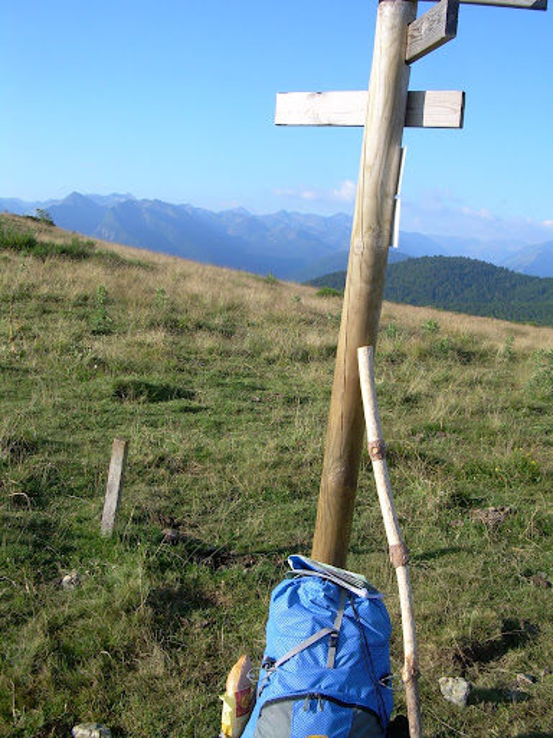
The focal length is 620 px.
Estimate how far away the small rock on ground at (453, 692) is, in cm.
305.4
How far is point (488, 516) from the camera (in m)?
4.824
